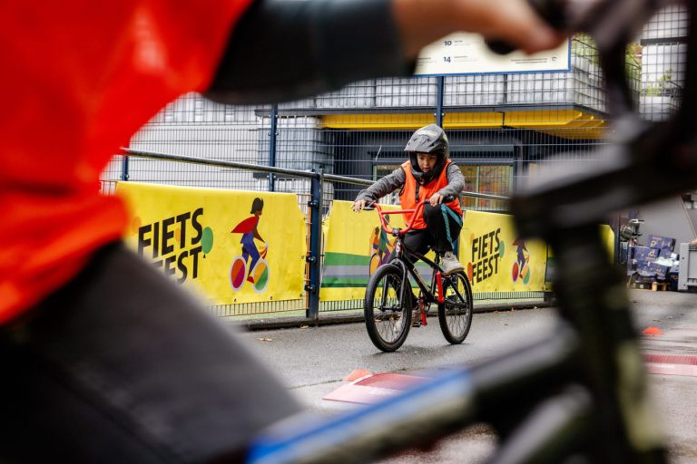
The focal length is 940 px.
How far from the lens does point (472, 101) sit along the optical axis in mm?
14711

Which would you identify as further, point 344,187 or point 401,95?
point 401,95

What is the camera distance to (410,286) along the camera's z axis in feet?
25.7

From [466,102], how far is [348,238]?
5629 mm

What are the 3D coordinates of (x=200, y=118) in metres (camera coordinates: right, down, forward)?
(-2.00, -1.54, 12.65)

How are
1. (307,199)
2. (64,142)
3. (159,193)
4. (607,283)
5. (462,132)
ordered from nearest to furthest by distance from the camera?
(607,283) → (64,142) → (159,193) → (307,199) → (462,132)

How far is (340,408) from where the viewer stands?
485 centimetres

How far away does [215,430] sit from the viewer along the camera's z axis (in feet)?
3.13

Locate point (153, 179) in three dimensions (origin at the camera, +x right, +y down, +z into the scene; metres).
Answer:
(-1.96, -0.52, 9.41)

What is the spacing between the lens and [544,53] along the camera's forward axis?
1072 millimetres

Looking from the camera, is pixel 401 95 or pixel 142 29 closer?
pixel 142 29

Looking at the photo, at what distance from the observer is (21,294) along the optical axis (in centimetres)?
95

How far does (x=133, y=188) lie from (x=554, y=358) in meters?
6.33

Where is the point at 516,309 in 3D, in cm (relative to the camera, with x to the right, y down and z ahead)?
(250, 115, 1391)

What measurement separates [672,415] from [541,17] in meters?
4.27

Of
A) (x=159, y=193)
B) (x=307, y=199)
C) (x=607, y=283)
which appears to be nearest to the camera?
(x=607, y=283)

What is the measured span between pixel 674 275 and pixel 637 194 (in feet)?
69.4

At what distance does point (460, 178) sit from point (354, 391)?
2.83 m

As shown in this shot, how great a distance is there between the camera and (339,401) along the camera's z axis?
16.8 feet

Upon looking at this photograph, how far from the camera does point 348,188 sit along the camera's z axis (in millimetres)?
10750

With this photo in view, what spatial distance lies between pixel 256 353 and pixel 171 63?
364 millimetres

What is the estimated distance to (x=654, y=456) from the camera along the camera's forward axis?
31.7 inches

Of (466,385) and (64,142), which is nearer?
(466,385)
